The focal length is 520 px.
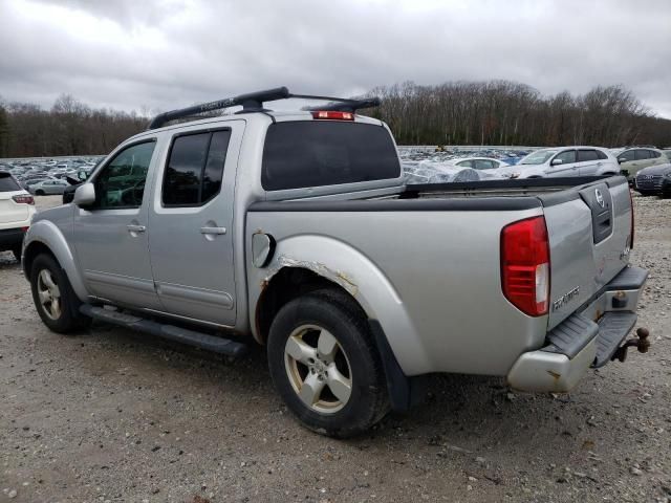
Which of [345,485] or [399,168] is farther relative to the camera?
[399,168]

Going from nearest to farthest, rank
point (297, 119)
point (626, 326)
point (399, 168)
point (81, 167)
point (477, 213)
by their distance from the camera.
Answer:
point (477, 213), point (626, 326), point (297, 119), point (399, 168), point (81, 167)

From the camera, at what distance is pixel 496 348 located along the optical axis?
2408 millimetres

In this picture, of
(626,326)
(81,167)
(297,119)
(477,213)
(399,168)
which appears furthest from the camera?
(81,167)

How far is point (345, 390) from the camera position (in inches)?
114

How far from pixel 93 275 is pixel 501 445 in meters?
3.49

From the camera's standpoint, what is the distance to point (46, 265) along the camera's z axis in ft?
16.4

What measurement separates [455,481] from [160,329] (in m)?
2.35

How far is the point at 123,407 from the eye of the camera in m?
3.59

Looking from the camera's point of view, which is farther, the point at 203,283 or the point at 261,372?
the point at 261,372

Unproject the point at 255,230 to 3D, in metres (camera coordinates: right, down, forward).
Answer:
(-0.49, -0.13, 3.19)

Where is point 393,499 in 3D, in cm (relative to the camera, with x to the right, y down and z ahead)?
(28, 121, 254)

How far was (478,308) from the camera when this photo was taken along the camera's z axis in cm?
238

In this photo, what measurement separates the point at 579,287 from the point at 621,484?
3.22ft

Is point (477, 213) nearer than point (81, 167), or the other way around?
point (477, 213)

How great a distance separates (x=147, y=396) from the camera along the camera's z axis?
3748 millimetres

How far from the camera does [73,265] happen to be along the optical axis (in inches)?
183

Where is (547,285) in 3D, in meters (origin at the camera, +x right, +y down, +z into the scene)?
(0.95, 0.15, 2.33)

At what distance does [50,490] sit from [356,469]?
5.20 ft

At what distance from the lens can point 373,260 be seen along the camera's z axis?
2672mm

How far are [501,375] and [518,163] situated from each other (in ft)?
60.7

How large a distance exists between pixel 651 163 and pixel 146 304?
77.3 feet

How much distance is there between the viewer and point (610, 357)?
2.83m
